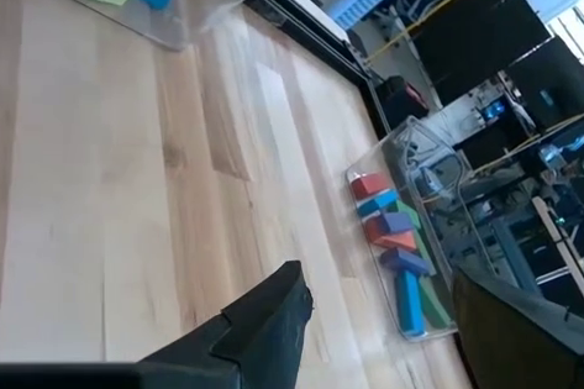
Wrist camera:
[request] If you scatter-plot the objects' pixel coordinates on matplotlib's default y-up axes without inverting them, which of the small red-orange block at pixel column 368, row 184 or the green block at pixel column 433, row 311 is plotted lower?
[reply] The small red-orange block.
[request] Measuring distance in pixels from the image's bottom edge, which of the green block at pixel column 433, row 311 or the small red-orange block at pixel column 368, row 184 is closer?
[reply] The green block.
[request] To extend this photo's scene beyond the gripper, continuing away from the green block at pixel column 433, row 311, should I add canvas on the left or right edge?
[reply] Left.
